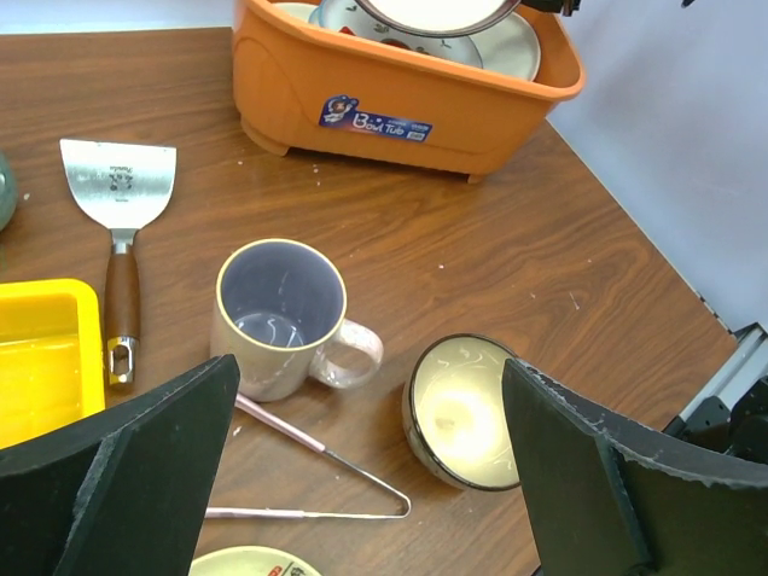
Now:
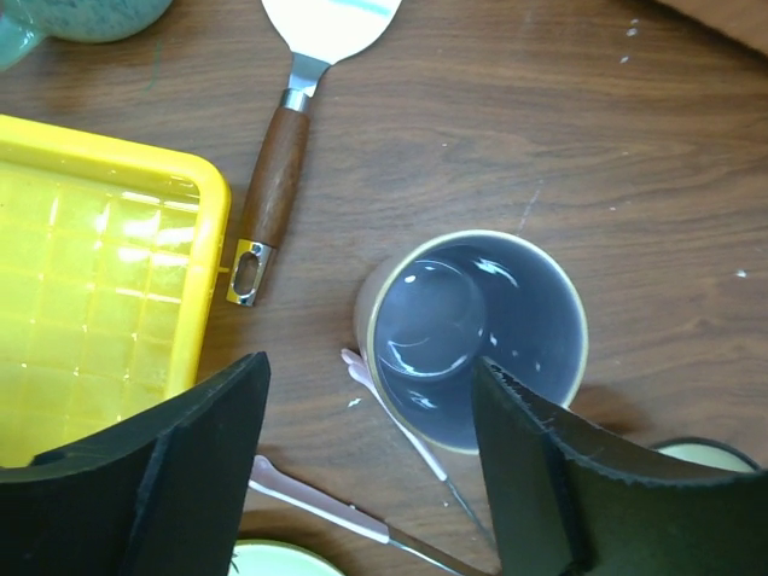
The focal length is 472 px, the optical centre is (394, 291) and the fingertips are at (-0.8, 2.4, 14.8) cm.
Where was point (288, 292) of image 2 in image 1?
[155, 373]
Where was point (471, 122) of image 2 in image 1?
[244, 235]
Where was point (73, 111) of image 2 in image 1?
out of view
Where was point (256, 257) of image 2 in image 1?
[125, 347]
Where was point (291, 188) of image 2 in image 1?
[136, 300]
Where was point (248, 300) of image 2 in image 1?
[128, 376]
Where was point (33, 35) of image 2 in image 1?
out of view
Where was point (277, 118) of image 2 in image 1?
[111, 262]
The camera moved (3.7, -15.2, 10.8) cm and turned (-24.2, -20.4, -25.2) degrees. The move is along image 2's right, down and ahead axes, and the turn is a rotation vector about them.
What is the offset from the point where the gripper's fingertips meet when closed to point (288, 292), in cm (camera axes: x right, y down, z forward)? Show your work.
In image 1: (155, 373)
Lens distortion: small
With the camera's turn undone = (155, 373) rotated by (24.2, 20.4, 25.2) degrees = (363, 107)
Parallax in y = 107 - 292 = -185 px
Pixels from centre = 107 - 291 = -184 px
Depth = (focal length * move down - pixels from centre * move ahead) / parallax = (472 * (-15.2) - (-184) * 10.8) / (-185) = (-7174.4 - (-1987.2)) / (-185) = -5187.2 / (-185) = 28.0 cm
Right of the camera = (x - centre x) * depth / focal length = (288 - 394) * 28.0 / 472 = -6.3 cm
Down from the camera = (y - centre y) * depth / focal length = (292 - 291) * 28.0 / 472 = 0.1 cm
Offset = (right, down, depth) - fingertips = (-6.3, 0.1, 28.0) - (-0.8, 2.4, 14.8) = (-5.5, -2.3, 13.2) cm
Would the fingertips close on that exact spot? no
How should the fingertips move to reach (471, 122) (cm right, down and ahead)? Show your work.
In image 1: (244, 235)
Lens distortion: small
With the camera's turn undone = (244, 235) rotated by (24.2, 20.4, 25.2) degrees = (495, -12)
Parallax in y = -12 - 122 = -134 px
Pixels from centre = -12 - 291 = -303 px
Depth = (focal length * move down - pixels from centre * move ahead) / parallax = (472 * (-15.2) - (-303) * 10.8) / (-134) = (-7174.4 - (-3272.4)) / (-134) = -3902 / (-134) = 29.1 cm
Right of the camera = (x - centre x) * depth / focal length = (471 - 394) * 29.1 / 472 = 4.7 cm
Down from the camera = (y - centre y) * depth / focal length = (122 - 291) * 29.1 / 472 = -10.4 cm
Offset = (right, down, depth) - fingertips = (4.7, -10.4, 29.1) - (-0.8, 2.4, 14.8) = (5.5, -12.8, 14.3) cm
Would the fingertips close on that exact spot? no
